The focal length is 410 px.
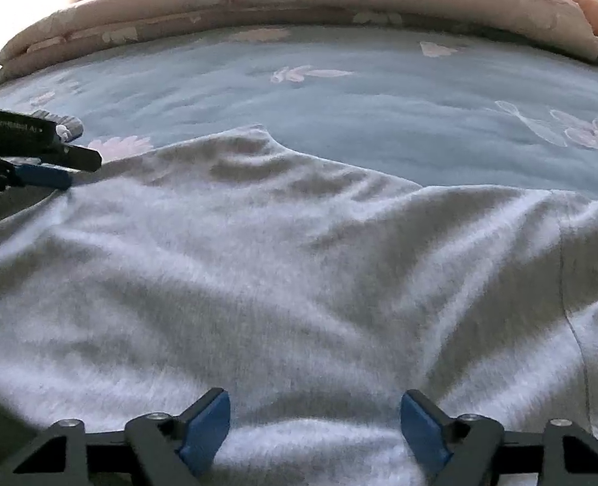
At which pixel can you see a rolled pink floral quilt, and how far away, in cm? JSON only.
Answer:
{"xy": [288, 0], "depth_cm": 86.9}

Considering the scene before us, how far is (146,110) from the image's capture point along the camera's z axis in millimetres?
483

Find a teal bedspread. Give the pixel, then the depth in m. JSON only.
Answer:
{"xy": [386, 109], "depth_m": 0.400}

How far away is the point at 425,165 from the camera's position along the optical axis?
0.986 feet

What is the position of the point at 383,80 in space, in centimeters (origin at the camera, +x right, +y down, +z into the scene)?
(10.3, -20.8, 48.3)

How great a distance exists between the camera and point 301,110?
409mm

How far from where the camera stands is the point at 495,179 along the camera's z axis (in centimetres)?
28.2

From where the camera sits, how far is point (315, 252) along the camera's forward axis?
220 millimetres

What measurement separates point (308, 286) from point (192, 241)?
8.2 cm

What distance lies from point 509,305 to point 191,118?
37.9 cm

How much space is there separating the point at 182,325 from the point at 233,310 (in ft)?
0.084

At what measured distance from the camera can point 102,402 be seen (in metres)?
0.153

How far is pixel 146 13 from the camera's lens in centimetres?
97.6

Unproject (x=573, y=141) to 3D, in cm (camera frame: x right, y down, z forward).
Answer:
(28.1, -11.8, 35.0)

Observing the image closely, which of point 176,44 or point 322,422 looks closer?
point 322,422

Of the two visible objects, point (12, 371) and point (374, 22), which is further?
point (374, 22)

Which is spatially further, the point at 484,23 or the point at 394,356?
the point at 484,23

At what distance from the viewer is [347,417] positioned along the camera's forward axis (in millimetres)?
145

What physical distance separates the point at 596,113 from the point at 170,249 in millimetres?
545
